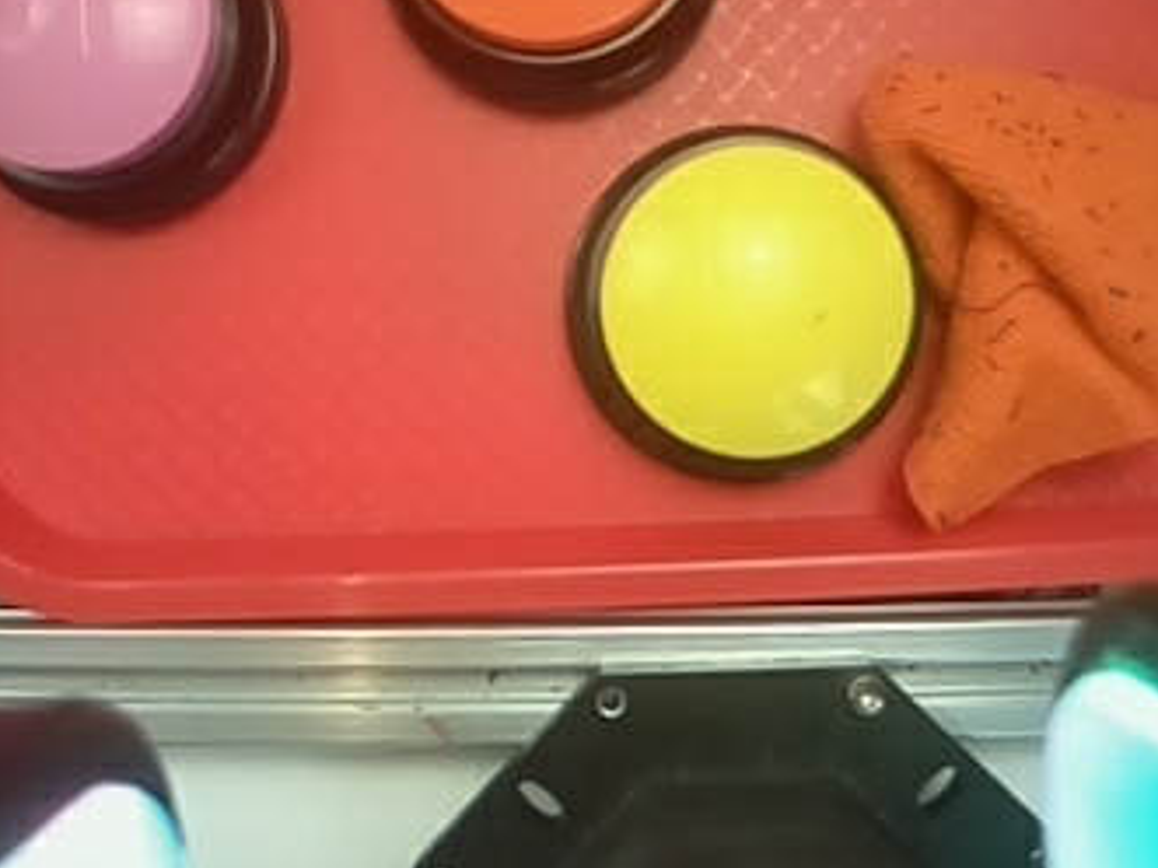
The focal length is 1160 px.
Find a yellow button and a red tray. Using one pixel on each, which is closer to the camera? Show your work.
Yellow button: at (750, 302), depth ≈ 25.9 cm
Red tray: at (274, 449), depth ≈ 29.1 cm
Comparison: 25.9 < 29.1
Closer: yellow button
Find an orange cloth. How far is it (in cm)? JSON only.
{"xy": [1082, 274], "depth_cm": 25.2}
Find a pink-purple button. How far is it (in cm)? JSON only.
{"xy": [82, 22], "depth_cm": 26.6}
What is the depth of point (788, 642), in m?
0.286
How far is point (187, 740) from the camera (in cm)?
28.7
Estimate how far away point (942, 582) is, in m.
0.282
